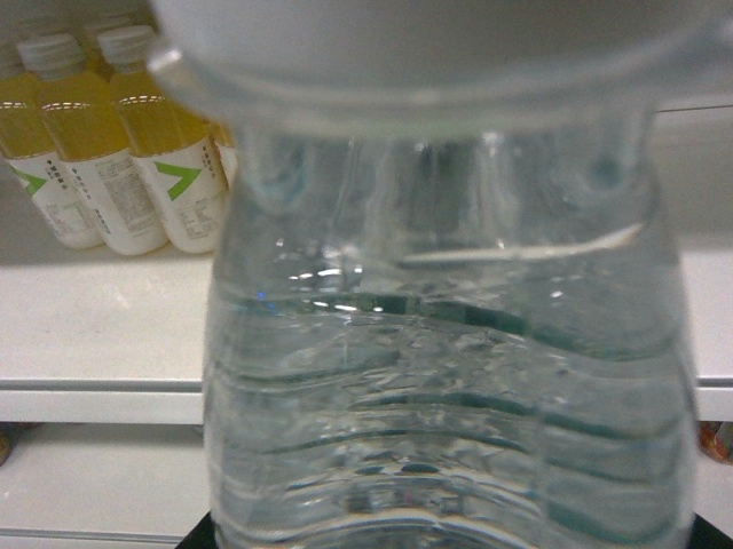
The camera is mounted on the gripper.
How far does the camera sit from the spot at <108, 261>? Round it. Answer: 44 centimeters
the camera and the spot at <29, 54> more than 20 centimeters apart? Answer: yes
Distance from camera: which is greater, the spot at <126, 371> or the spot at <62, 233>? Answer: the spot at <62, 233>
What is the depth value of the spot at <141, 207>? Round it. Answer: 41 centimeters
